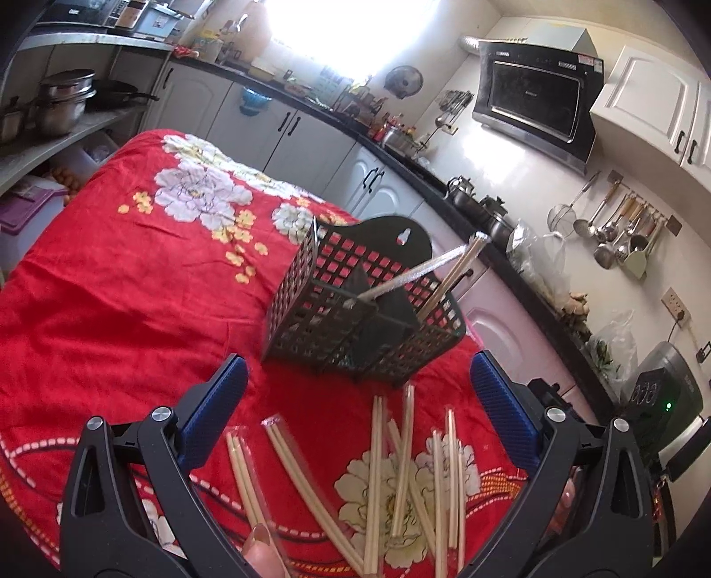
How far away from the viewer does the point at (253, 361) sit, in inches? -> The camera is 9.1 inches from the point at (253, 361).
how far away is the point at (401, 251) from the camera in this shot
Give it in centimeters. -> 27.5 centimeters, roughly.
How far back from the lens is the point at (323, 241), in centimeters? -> I'd estimate 25.2 centimeters.
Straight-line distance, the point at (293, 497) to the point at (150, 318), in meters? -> Straight line: 0.184 meters.
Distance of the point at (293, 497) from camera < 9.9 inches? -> yes
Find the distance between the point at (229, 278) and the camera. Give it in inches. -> I'd estimate 11.1 inches.
